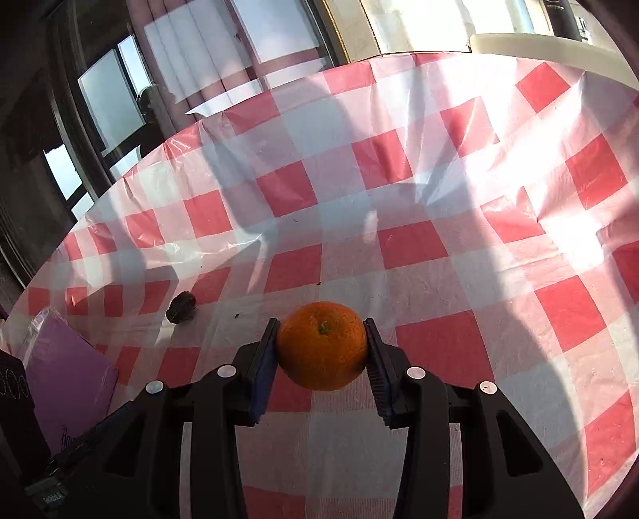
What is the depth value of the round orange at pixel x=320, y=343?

9.2 centimeters.

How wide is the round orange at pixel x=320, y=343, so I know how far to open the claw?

3.8 centimeters.

